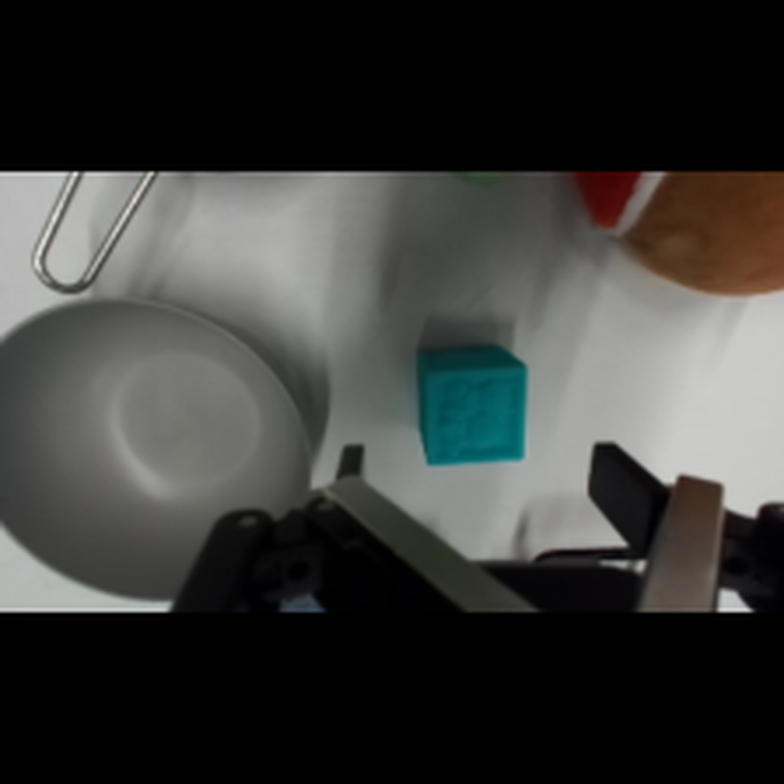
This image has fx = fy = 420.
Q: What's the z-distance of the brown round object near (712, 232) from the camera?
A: Roughly 19.5 centimeters
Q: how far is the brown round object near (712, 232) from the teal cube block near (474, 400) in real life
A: Roughly 13.4 centimeters
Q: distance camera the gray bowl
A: Roughly 27.2 centimeters
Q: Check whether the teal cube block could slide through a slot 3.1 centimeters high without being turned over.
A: No
